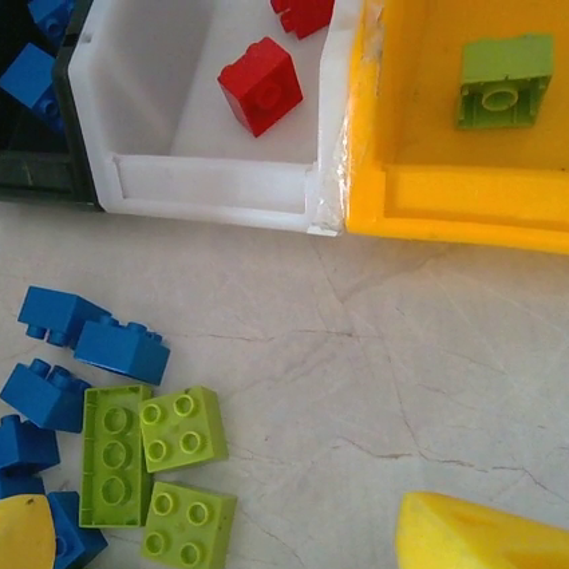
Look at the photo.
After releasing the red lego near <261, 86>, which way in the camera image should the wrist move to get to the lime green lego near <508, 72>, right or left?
right
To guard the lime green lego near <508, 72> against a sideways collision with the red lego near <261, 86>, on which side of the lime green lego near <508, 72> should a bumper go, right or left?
left
